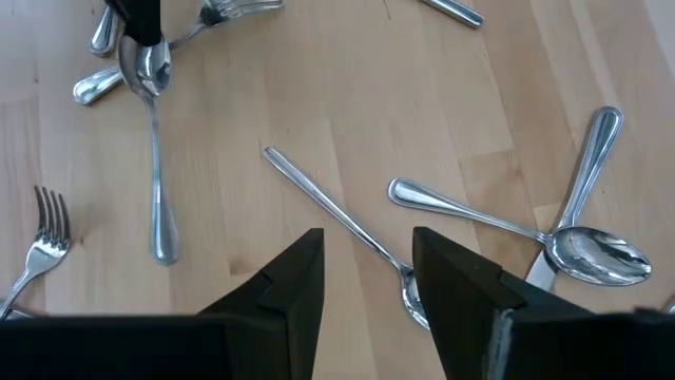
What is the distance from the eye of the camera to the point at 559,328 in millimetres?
47

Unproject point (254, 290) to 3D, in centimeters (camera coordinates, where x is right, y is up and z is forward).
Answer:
(-1.6, -2.0, 6.6)

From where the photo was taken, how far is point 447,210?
0.257 meters

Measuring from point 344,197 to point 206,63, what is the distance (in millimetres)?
161

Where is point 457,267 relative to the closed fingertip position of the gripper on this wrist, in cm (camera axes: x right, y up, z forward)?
(1.7, 0.1, -3.3)

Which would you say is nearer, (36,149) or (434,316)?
(434,316)

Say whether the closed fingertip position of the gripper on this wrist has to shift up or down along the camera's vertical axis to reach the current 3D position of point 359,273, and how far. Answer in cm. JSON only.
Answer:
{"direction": "down", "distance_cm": 4.5}

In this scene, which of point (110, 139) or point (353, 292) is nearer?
point (353, 292)

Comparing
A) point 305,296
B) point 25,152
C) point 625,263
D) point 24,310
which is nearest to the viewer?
point 305,296

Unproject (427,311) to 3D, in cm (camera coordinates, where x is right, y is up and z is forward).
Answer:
(2.5, -3.4, 9.5)

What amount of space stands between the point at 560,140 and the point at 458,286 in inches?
9.96

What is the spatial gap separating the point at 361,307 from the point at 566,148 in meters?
0.203

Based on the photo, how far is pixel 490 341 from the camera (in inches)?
2.46

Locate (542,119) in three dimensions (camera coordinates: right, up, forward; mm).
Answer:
(165, 54, 272)

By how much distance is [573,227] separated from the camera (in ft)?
0.801

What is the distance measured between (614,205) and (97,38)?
1.428 feet

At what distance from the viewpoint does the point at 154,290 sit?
253 millimetres

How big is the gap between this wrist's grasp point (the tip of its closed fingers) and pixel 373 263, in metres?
0.151

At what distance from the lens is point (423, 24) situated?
0.944ft

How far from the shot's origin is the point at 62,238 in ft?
0.847

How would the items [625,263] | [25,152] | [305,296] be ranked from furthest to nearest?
[25,152]
[625,263]
[305,296]

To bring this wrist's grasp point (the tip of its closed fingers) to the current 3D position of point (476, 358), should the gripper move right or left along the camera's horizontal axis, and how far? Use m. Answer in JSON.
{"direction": "right", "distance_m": 0.018}

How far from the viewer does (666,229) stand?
256 millimetres

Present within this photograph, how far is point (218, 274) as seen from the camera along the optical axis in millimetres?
255

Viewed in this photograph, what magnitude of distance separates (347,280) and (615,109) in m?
0.250

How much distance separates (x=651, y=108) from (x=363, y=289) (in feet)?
0.891

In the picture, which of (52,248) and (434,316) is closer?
(434,316)
